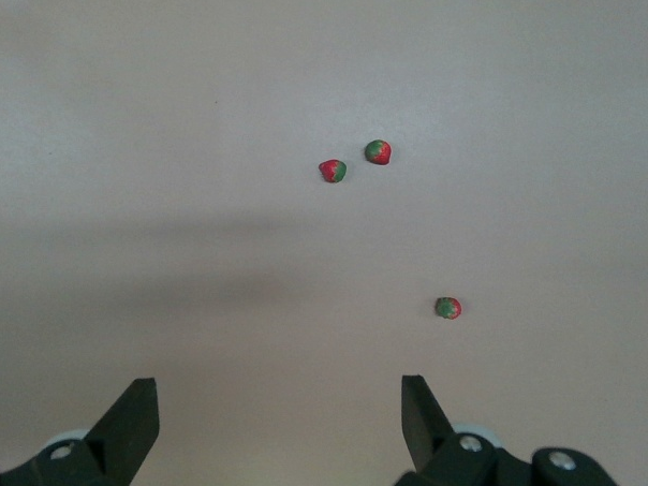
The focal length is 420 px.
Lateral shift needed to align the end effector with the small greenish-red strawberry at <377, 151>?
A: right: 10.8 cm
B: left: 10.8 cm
A
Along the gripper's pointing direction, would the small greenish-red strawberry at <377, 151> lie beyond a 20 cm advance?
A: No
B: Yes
B
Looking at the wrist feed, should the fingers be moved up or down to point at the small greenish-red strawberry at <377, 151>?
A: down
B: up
B
